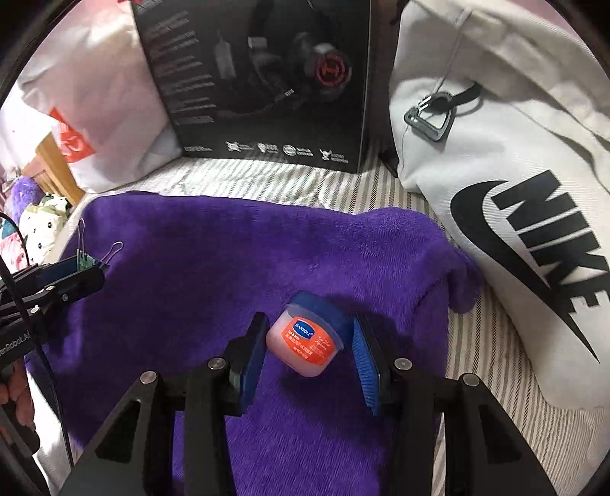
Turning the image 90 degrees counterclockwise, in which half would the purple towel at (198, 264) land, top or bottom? bottom
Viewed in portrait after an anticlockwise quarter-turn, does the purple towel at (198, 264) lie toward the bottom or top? bottom
